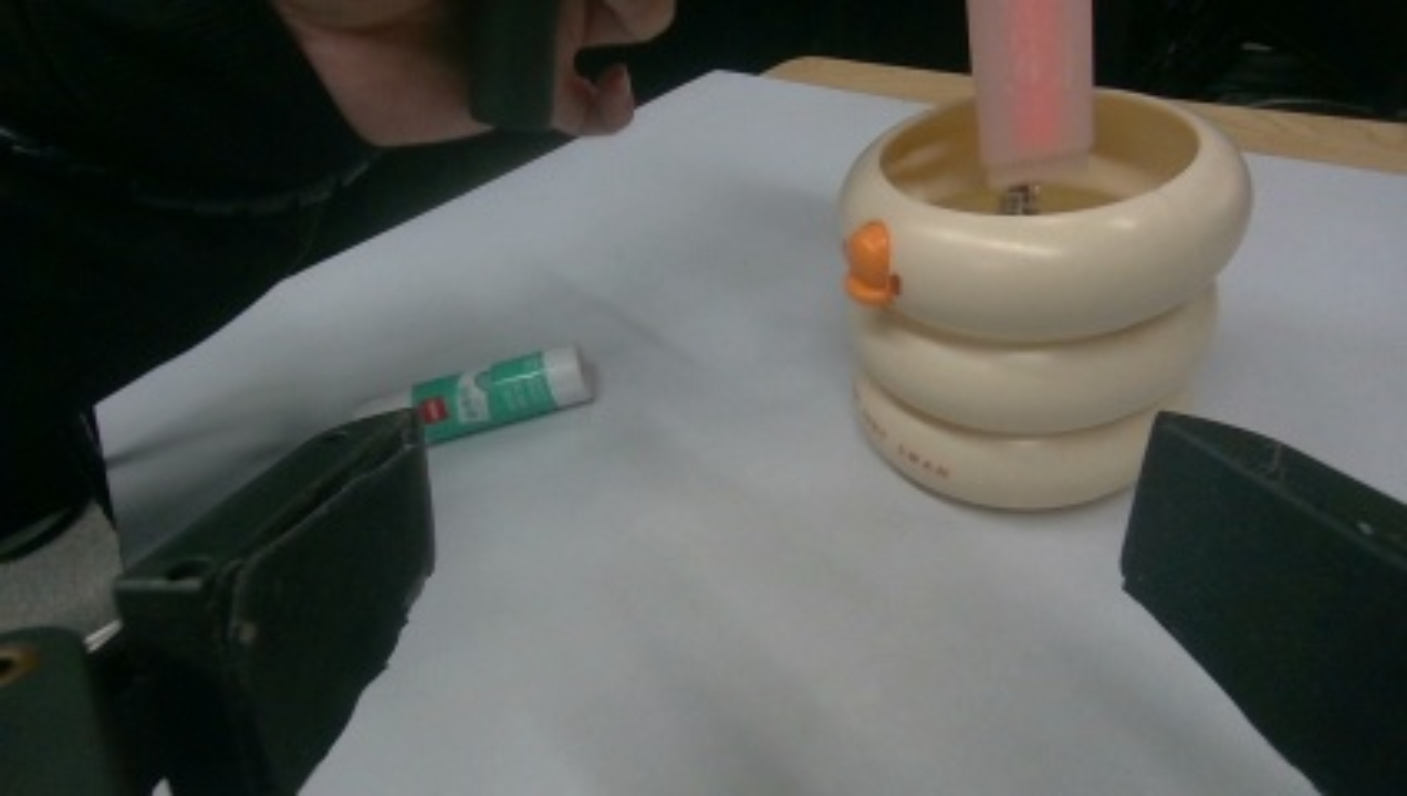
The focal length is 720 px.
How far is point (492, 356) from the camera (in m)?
0.353
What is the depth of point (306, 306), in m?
0.436
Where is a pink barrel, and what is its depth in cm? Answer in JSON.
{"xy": [1033, 77], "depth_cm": 17.7}
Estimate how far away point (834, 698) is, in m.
0.191
